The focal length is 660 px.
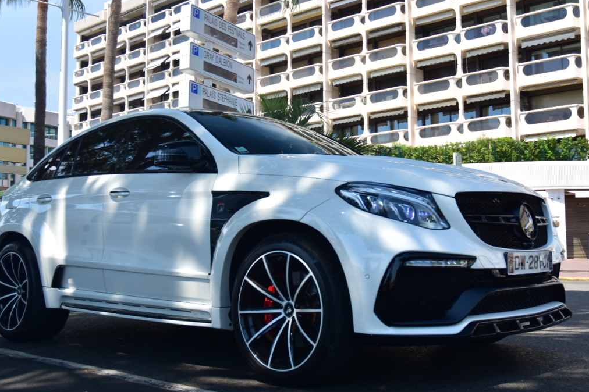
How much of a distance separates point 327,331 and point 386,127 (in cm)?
3513

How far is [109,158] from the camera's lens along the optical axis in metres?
4.87

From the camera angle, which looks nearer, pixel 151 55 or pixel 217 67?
pixel 217 67

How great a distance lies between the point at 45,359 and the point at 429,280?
109 inches

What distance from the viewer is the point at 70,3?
2386 cm

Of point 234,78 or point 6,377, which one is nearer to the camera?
point 6,377

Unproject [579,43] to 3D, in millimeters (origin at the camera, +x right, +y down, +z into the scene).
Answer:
(13836, -7405, 31236)

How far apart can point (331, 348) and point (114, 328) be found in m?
3.30

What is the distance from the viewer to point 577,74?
2973 cm

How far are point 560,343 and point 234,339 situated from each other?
8.04 ft

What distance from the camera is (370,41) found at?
38961 mm

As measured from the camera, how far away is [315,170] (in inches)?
140

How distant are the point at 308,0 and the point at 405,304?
39377 mm

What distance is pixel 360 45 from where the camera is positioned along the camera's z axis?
130ft

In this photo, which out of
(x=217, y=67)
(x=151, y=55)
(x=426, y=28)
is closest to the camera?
(x=217, y=67)

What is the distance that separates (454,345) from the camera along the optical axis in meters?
4.70

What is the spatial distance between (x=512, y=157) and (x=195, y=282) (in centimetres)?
2454

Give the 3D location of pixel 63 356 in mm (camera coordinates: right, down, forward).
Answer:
(-1601, 1110, 4640)

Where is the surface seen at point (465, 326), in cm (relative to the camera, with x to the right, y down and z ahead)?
(81, 62, 309)

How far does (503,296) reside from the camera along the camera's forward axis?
10.8ft

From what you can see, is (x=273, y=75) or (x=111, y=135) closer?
(x=111, y=135)

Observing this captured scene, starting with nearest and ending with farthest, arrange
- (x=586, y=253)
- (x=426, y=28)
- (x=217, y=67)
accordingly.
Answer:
(x=217, y=67), (x=586, y=253), (x=426, y=28)

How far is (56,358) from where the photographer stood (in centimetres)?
455
